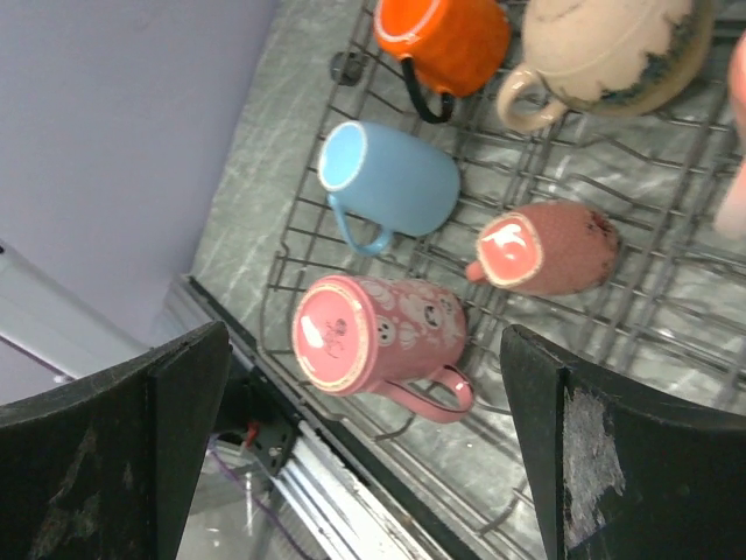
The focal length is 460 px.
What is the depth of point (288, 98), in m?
0.610
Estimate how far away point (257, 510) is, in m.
0.555
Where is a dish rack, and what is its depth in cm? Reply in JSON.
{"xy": [664, 323], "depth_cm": 30.0}
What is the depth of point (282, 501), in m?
0.525
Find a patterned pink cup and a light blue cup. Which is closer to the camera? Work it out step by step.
Patterned pink cup: at (368, 335), depth ≈ 30.0 cm
Light blue cup: at (379, 174), depth ≈ 35.2 cm
Depths: 30.0 < 35.2
Closer to the camera: patterned pink cup
